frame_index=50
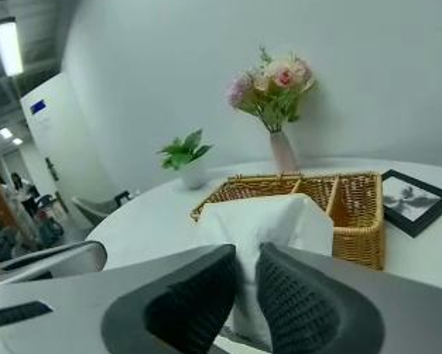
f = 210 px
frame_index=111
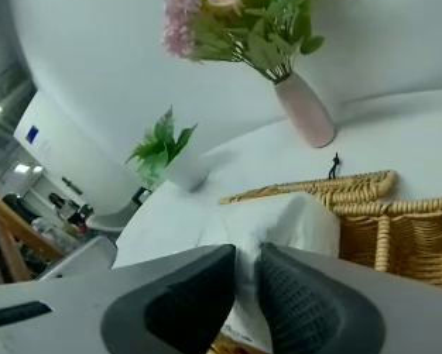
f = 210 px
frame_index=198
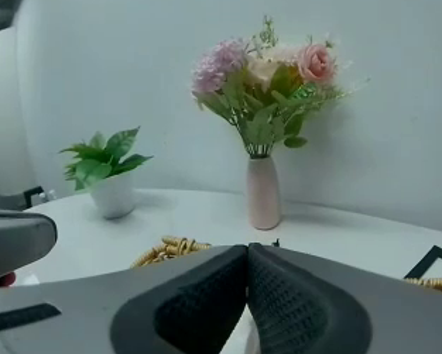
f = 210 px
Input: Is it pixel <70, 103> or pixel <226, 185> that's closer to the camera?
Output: pixel <226, 185>
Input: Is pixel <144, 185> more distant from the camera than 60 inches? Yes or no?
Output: no
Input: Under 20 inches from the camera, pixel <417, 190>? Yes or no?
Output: yes
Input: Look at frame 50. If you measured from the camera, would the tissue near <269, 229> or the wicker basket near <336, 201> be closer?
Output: tissue
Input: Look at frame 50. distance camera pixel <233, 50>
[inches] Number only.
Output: 23.8
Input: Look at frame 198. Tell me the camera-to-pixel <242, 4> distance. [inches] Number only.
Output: 13.1
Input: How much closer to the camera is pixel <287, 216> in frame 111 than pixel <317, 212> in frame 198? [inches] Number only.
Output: 10.8
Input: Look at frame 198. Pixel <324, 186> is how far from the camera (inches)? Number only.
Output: 15.2
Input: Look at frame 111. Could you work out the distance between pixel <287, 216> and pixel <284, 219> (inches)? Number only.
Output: 0.1
